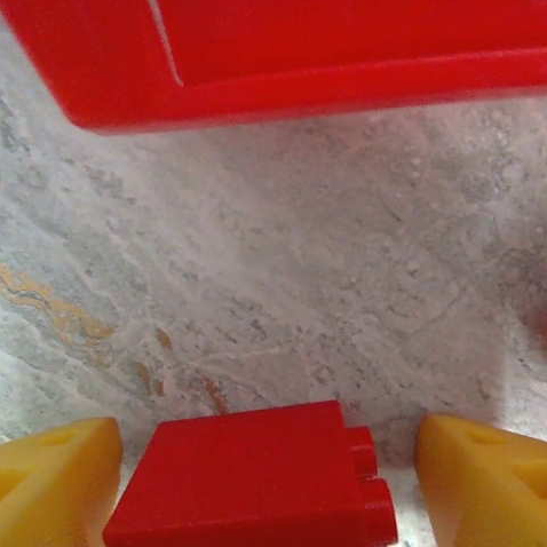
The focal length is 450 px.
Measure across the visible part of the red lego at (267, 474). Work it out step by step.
Actual span ≈ 4.3 cm
Endpoints: (134, 474), (375, 474)
Span in the image = 375 - 134 = 241 px
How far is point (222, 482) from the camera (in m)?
0.072
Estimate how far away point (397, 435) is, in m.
0.093
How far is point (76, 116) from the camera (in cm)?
5.3
